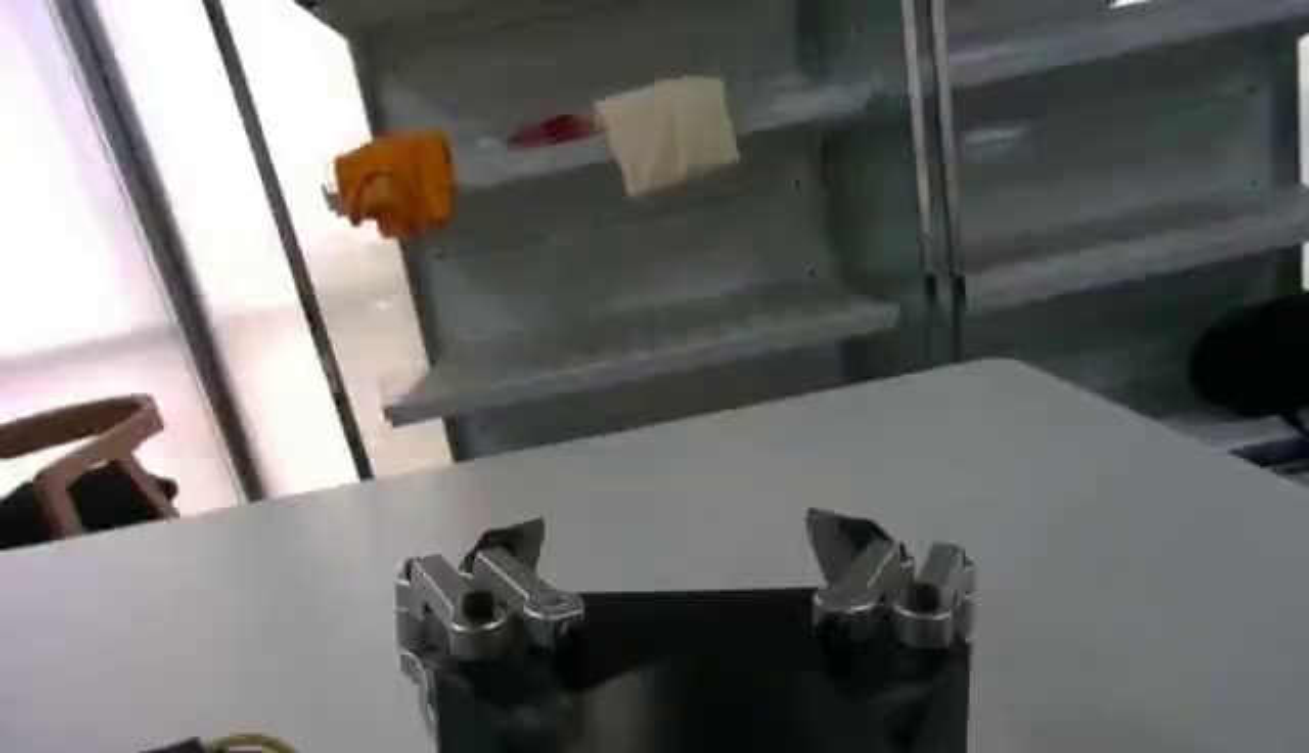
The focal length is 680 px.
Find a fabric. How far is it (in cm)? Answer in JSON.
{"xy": [665, 121], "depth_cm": 106.5}
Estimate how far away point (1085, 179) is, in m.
1.45
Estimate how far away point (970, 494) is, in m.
0.40
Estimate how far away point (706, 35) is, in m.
1.39
